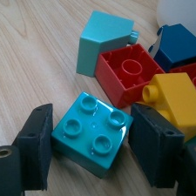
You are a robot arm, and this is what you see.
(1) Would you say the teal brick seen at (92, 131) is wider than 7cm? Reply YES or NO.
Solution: NO
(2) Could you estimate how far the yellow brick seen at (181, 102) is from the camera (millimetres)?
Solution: 94
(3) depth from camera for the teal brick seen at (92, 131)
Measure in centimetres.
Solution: 8.2
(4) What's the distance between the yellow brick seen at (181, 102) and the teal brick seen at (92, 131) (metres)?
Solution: 0.049
